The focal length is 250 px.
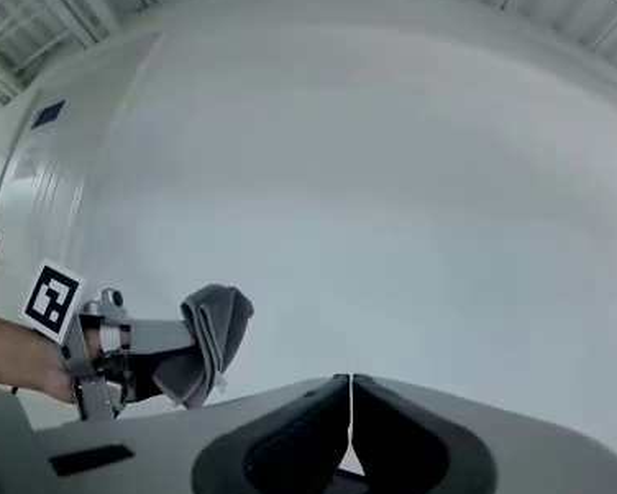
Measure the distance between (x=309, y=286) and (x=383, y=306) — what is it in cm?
18.0

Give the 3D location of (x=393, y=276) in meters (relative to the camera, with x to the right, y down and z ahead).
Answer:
(0.199, 0.071, 0.560)

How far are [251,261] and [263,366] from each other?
0.838 ft

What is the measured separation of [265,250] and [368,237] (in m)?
0.25

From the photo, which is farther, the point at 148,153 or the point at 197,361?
the point at 148,153

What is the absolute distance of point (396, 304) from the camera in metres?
0.55

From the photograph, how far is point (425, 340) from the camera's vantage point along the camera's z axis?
519 millimetres

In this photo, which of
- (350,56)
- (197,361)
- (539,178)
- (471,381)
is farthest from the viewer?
(350,56)

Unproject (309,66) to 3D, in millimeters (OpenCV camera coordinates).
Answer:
(-14, -586, 708)

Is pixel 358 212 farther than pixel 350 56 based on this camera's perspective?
No

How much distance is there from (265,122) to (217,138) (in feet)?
0.48

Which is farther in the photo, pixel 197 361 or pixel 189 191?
pixel 189 191

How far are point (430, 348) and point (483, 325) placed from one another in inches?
5.97

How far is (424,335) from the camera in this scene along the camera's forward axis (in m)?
0.52

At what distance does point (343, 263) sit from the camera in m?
0.58

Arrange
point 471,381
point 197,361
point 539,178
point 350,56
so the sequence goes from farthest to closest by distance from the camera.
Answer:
point 350,56 → point 539,178 → point 471,381 → point 197,361

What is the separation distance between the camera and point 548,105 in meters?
0.60

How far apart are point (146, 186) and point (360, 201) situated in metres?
0.62

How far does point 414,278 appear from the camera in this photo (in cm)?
55.2

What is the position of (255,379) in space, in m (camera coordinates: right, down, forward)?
(-0.136, 0.319, 0.560)

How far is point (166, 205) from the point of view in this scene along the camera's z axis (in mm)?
663

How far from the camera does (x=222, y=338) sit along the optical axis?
238mm

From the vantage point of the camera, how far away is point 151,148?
27.97 inches
